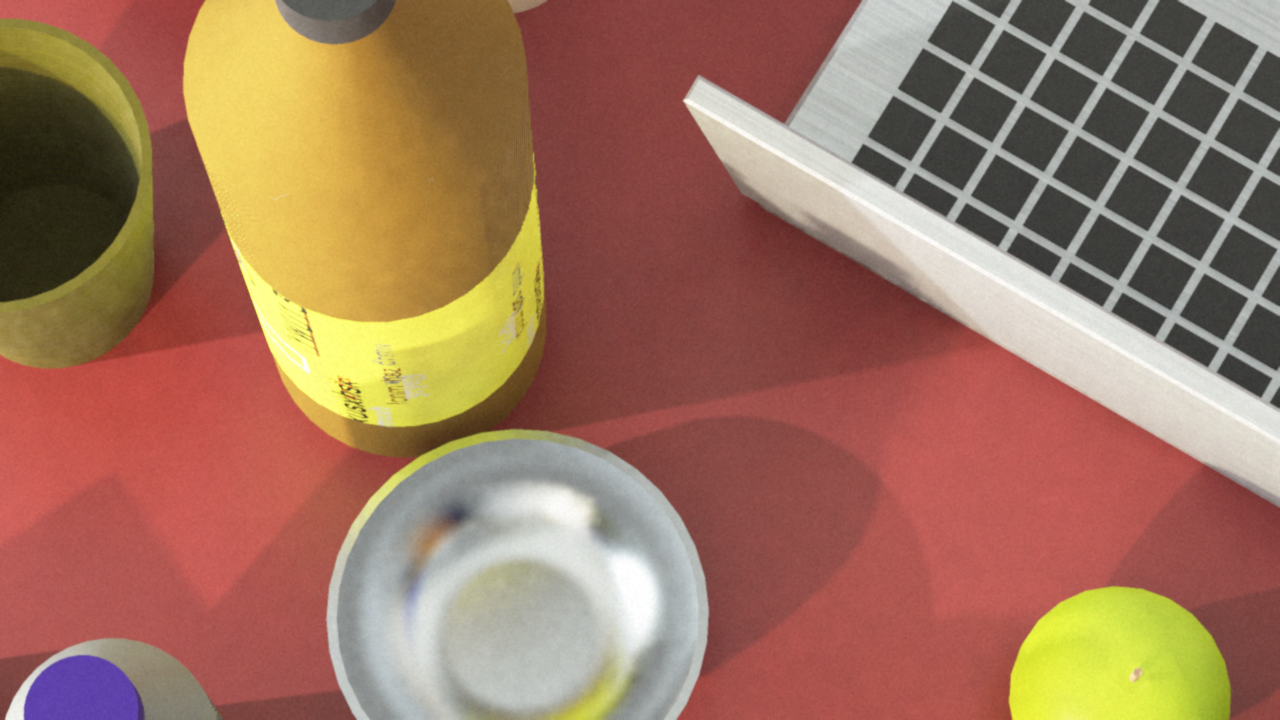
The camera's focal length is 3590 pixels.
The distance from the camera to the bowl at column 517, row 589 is 111.8 centimetres.
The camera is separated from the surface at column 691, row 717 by 111.1 centimetres.
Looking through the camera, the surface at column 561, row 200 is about 115.6 centimetres away.
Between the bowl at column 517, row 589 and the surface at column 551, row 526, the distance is 2.2 centimetres.
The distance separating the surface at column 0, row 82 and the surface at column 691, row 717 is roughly 28.7 centimetres.
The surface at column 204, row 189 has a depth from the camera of 115.6 centimetres.
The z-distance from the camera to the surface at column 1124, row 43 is 115.8 centimetres.
